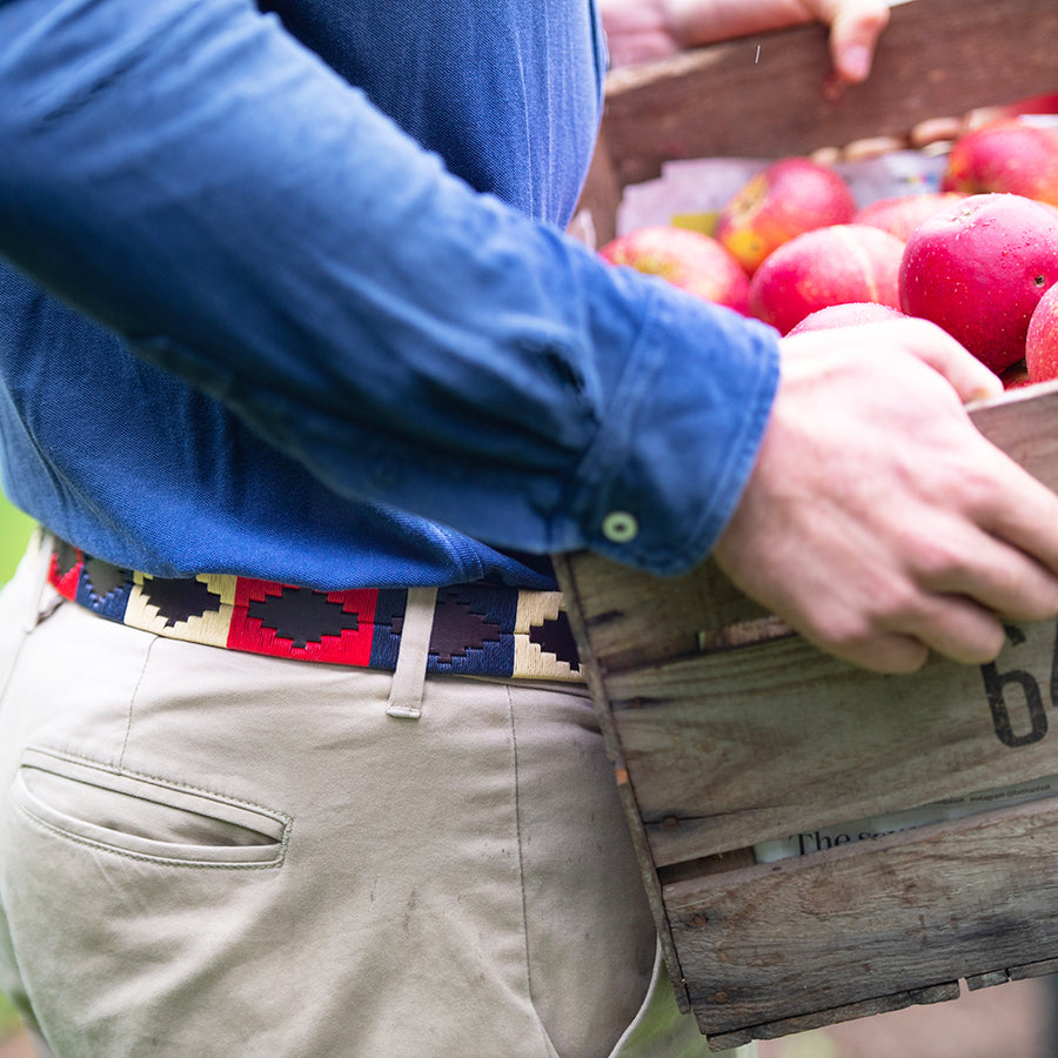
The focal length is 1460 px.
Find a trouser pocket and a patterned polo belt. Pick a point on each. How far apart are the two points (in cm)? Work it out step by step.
Trouser pocket: at (145, 815), depth ~ 57.3 cm
Patterned polo belt: at (328, 621), depth ~ 58.0 cm
Offset in the image plane ~ 10.4 cm
Depth offset = 58.0 - 57.3 = 0.7 cm
Distance = sqrt(offset in the image plane**2 + depth offset**2) = sqrt(10.4**2 + 0.7**2) = 10.4 cm
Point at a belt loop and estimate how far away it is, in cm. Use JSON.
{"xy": [413, 654], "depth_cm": 57.7}
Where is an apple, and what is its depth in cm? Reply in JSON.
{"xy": [683, 262], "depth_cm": 87.2}
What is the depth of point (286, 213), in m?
0.427
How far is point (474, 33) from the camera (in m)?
0.543
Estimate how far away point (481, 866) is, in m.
0.583
